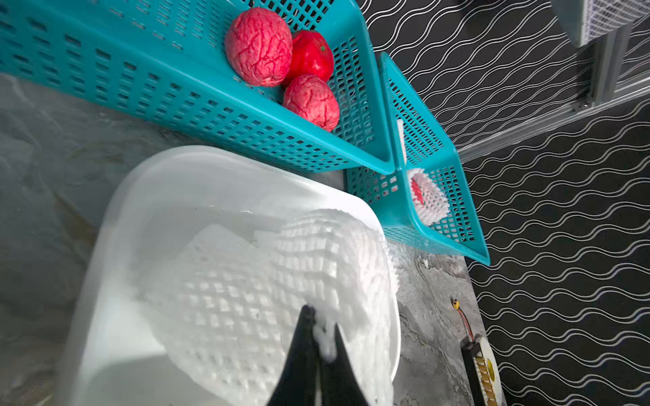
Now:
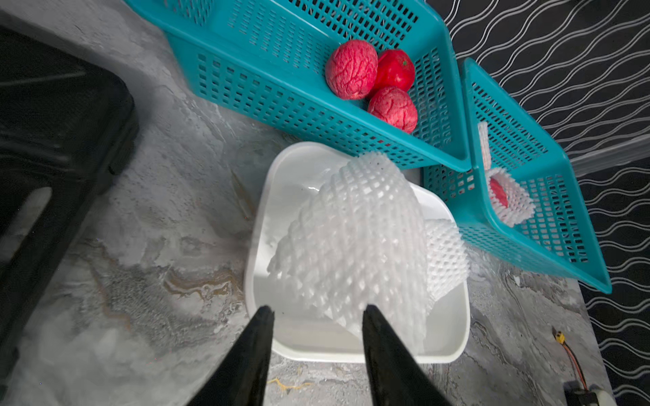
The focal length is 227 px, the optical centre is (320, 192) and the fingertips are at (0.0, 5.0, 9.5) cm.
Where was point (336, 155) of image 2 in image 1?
[240, 163]
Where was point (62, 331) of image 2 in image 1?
out of view
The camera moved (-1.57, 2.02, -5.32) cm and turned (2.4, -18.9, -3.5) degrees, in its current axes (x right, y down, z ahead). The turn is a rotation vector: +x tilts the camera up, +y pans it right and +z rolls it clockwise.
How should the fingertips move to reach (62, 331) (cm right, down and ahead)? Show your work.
In image 1: out of view, so can't triangulate
Estimated depth: about 14.9 cm
Right of the camera: about -16.9 cm
Down from the camera: about 8.6 cm
From the fingertips = (right, down, depth) - fingertips = (-16.9, 8.6, 14.9) - (0.0, 5.0, 9.5) = (-16.9, 3.6, 5.4) cm
Is that point where the fingertips would close? no
